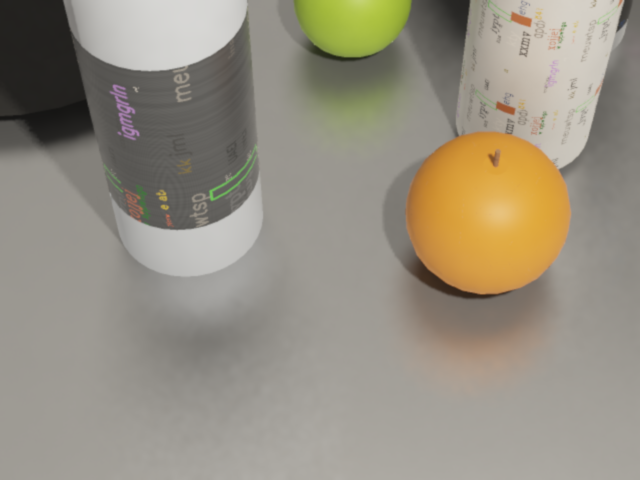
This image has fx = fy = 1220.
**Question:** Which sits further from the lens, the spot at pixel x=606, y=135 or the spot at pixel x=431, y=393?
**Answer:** the spot at pixel x=606, y=135

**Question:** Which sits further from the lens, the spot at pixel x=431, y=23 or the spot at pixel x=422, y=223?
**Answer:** the spot at pixel x=431, y=23

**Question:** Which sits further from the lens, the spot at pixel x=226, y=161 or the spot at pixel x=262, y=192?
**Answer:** the spot at pixel x=262, y=192

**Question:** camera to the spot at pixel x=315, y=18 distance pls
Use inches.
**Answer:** Close to 26.4in.

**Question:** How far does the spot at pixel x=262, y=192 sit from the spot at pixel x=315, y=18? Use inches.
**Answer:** That's roughly 4.0in.

